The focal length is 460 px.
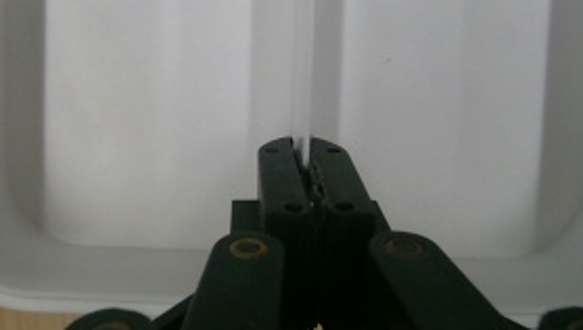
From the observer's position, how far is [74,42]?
0.612ft

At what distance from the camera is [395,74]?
195 millimetres

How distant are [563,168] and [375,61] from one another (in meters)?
0.091

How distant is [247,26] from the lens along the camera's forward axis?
191mm

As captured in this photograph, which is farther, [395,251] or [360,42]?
[360,42]

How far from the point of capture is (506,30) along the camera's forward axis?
7.75 inches

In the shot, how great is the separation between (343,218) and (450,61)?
0.139 meters

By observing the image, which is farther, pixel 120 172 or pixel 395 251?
pixel 120 172

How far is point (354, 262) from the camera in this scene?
3.24 inches

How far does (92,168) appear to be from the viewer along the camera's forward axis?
190 mm

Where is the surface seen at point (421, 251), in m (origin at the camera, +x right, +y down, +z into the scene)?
(0.020, 0.014, 0.075)

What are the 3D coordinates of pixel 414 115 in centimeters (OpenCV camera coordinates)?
(5.2, -2.1, 19.7)

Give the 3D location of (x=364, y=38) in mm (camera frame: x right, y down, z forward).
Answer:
(30, -53, 193)

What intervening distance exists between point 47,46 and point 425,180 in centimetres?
17.2

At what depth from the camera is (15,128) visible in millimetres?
180

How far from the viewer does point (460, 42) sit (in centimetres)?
19.6

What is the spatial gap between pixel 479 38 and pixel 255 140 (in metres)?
0.104

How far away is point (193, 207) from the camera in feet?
0.631

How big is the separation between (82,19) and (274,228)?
155 mm

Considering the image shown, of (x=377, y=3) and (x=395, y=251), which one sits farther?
(x=377, y=3)

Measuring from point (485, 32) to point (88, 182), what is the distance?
18.1cm
